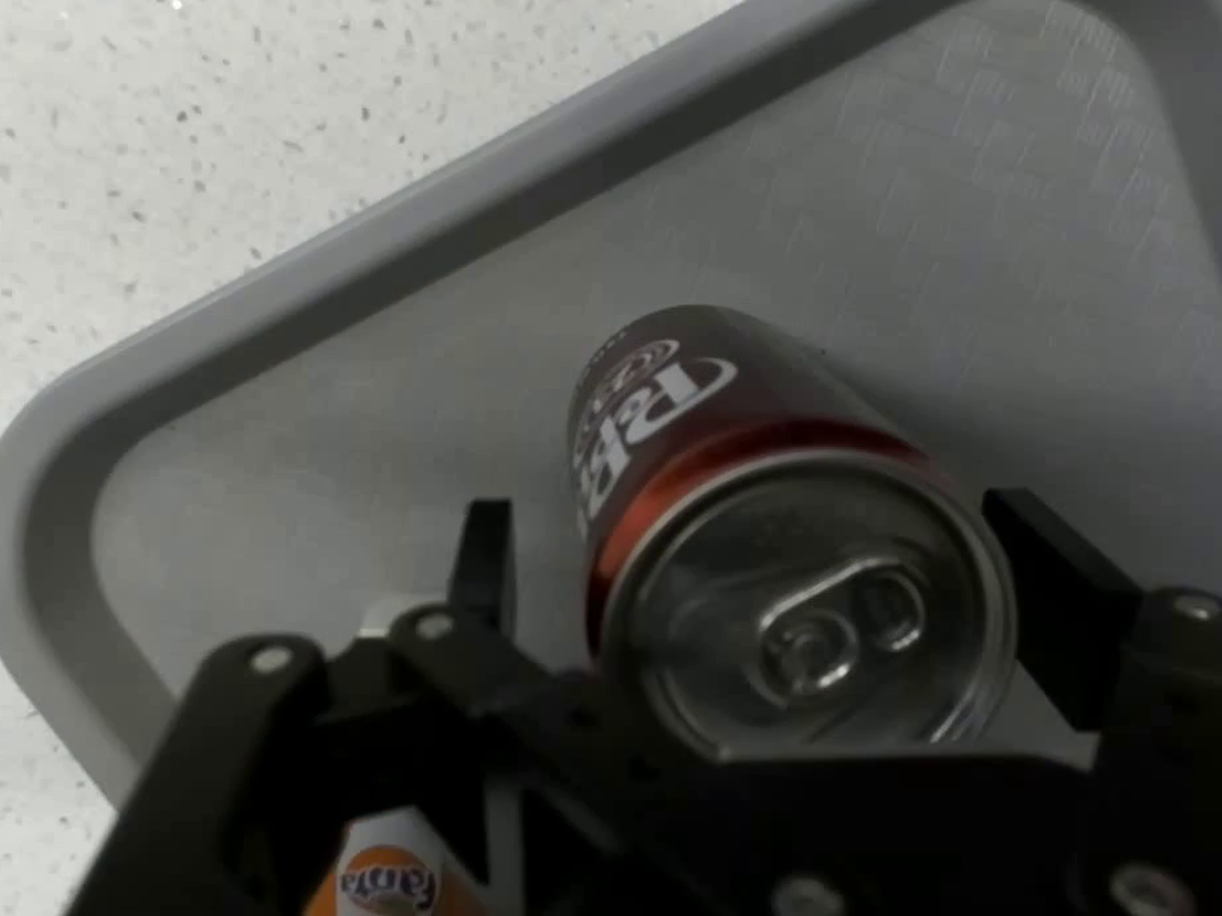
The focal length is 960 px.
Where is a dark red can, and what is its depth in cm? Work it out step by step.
Position in the image: (803, 621)
Endpoints: (585, 542), (974, 510)
Size in the image = sqrt((974 - 585)**2 + (542 - 510)**2) = 390 px
True size ~ 5.4 cm
Distance from the camera = focal length * true size / size in the image = 960 * 5.4 / 390 = 13.3 cm
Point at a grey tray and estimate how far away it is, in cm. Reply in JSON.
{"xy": [885, 169], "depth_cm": 20.9}
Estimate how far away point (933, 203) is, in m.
0.211
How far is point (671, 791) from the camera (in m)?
0.082
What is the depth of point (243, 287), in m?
0.197
